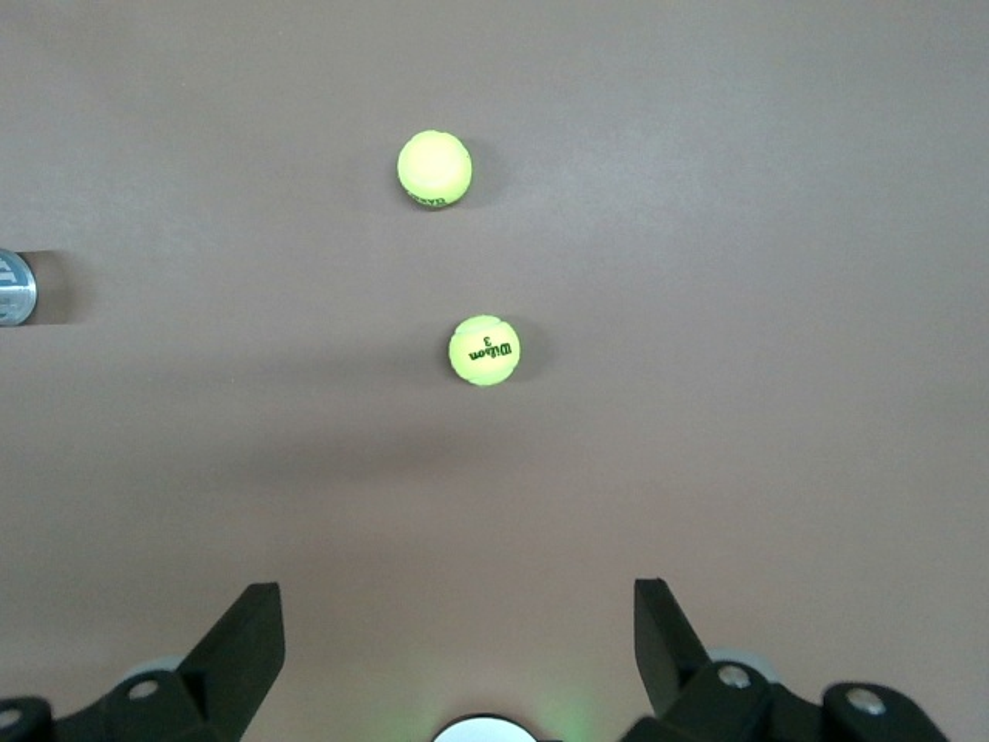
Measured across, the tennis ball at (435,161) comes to 6.7 centimetres.
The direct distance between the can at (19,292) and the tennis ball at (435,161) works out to 44.3 centimetres.
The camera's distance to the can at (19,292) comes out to 59.5 centimetres.
